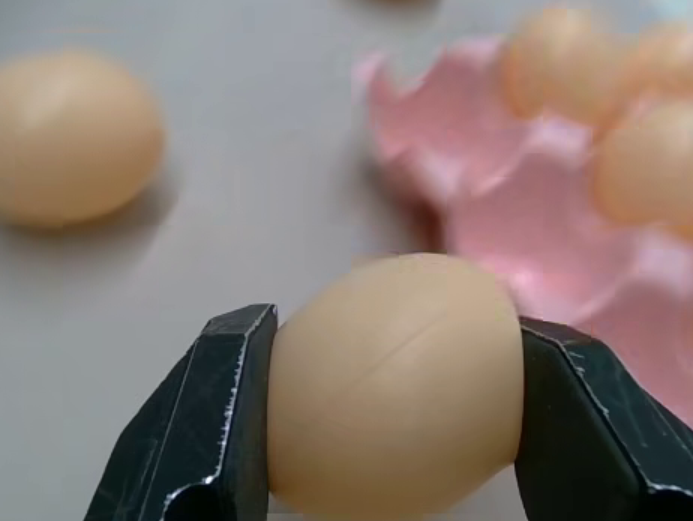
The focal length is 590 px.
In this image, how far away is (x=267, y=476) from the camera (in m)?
0.081

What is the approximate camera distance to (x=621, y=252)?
0.153m

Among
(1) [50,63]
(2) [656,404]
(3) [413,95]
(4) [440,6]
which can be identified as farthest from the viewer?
(4) [440,6]

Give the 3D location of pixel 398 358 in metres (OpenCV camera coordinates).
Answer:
(0.007, 0.013, 0.079)

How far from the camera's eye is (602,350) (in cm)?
7.7

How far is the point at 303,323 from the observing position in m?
0.089

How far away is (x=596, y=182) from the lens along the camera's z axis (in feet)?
0.542

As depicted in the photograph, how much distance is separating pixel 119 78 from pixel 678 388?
0.152 metres

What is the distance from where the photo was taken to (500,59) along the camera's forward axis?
0.616ft

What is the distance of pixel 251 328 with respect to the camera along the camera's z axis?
85mm

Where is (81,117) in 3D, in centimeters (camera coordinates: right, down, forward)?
(-5.8, -3.1, 13.0)

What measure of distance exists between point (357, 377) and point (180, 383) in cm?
2.3

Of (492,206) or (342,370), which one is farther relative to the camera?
(492,206)

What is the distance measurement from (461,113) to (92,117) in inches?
4.29

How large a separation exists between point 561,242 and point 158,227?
109mm

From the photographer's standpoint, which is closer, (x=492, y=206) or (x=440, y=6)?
(x=492, y=206)

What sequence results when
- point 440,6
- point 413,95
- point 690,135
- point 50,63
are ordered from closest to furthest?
point 50,63
point 690,135
point 413,95
point 440,6

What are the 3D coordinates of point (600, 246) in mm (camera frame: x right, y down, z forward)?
(68, -4, 159)

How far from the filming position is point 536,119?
177mm

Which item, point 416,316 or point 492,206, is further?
point 492,206

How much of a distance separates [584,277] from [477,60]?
76 millimetres

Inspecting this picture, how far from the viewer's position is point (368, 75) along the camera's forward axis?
0.555ft

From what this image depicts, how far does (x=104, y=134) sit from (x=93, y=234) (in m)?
0.029
